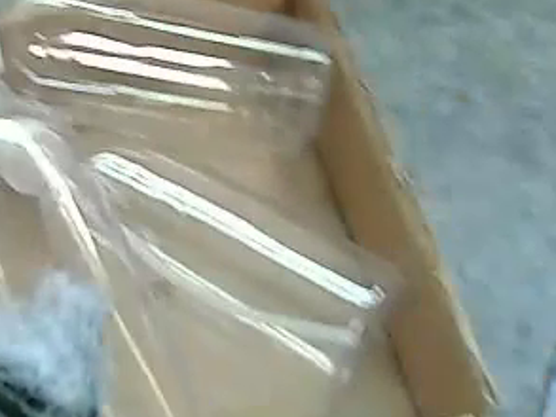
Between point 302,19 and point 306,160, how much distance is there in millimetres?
42

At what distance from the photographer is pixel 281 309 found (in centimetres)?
22.9

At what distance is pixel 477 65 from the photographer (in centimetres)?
28.0

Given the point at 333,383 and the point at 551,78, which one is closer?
the point at 333,383

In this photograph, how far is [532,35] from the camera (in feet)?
0.940

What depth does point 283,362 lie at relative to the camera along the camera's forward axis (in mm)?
223

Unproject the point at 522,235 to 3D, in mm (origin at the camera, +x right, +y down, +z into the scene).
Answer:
(67, 8, 251)

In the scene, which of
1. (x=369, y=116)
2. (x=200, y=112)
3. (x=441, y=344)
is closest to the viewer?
(x=441, y=344)

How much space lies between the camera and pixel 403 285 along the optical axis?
8.92 inches

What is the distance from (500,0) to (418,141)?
0.063m

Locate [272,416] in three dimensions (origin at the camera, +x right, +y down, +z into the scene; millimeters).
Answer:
(-2, 52, 218)

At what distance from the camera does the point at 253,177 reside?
256mm

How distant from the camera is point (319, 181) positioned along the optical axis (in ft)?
0.847

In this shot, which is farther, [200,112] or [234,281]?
[200,112]

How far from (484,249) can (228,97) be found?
86mm

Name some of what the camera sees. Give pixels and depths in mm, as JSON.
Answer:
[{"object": "cardboard box", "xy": [418, 279], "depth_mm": 220}]

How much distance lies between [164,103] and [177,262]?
0.188 feet

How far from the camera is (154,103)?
26.3cm
